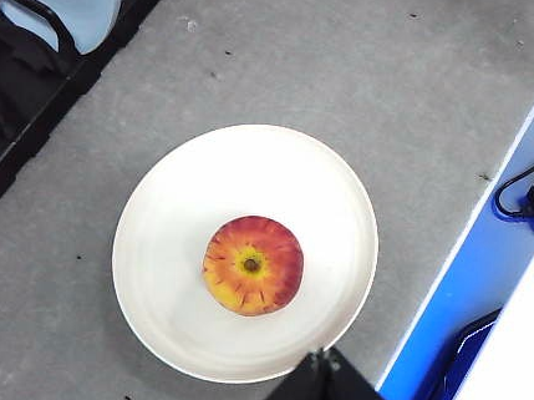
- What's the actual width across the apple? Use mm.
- ~73 mm
